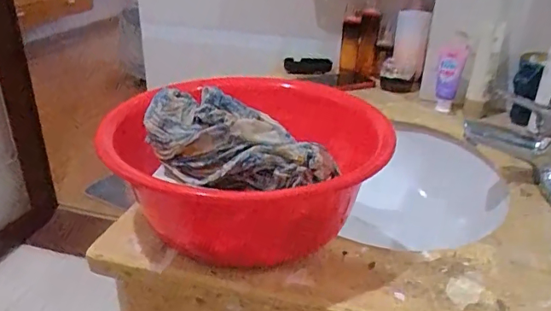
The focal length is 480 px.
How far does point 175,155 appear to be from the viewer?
0.500 metres

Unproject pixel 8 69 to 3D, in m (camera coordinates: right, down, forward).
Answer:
(-0.903, -0.290, 1.628)

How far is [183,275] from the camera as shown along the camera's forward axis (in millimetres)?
497

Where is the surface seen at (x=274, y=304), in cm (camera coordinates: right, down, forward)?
(-0.1, 14.9, 48.2)

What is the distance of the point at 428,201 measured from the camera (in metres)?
0.821

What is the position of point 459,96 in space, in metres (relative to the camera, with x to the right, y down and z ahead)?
(0.329, -0.106, 0.863)

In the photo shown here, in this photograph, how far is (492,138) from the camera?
2.134 ft

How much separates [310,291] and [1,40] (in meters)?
1.512

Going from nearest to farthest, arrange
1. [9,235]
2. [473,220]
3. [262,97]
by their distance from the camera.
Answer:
1. [262,97]
2. [473,220]
3. [9,235]

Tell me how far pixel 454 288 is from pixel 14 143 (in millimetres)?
1676

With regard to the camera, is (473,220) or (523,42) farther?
(523,42)

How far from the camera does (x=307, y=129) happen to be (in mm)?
719

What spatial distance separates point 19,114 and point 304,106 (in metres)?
1.411

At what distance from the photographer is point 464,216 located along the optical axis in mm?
797

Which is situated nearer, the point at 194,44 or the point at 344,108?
the point at 344,108

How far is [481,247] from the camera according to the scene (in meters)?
0.541

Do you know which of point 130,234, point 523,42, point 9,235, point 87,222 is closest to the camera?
point 130,234

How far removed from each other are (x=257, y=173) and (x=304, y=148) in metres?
0.060

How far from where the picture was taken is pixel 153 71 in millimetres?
1355

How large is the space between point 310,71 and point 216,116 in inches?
23.61

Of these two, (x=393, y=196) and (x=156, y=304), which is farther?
(x=393, y=196)

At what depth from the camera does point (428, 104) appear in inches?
35.49

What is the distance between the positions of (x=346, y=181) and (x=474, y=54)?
0.513 meters
